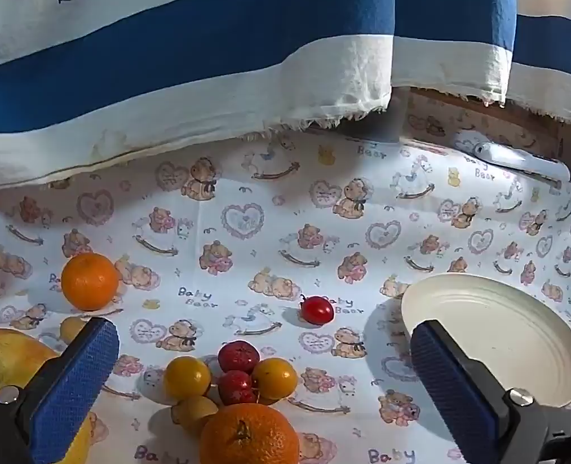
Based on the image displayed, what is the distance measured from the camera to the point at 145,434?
16.0 centimetres

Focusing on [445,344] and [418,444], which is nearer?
[445,344]

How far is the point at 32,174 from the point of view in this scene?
0.193 m

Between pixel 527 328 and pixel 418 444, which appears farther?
pixel 527 328

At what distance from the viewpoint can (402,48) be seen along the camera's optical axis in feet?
0.784

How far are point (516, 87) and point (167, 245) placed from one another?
0.429m

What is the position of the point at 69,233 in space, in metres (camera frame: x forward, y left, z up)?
(0.267, 0.194, -0.003)

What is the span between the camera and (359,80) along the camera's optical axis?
0.607ft

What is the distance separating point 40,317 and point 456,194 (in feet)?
1.294

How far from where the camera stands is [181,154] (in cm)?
26.8

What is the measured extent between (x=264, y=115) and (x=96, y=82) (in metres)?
0.123

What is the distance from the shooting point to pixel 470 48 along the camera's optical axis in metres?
0.218

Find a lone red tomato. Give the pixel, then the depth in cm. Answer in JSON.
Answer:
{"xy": [317, 310], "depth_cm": 27.8}

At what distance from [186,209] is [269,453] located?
210 mm

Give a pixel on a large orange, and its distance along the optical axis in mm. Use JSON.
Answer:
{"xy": [249, 447], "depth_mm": 133}

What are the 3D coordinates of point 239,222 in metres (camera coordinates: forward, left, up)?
(0.297, 0.040, 0.008)

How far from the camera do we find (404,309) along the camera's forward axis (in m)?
0.274

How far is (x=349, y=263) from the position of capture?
33.2cm

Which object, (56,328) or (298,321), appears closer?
(56,328)
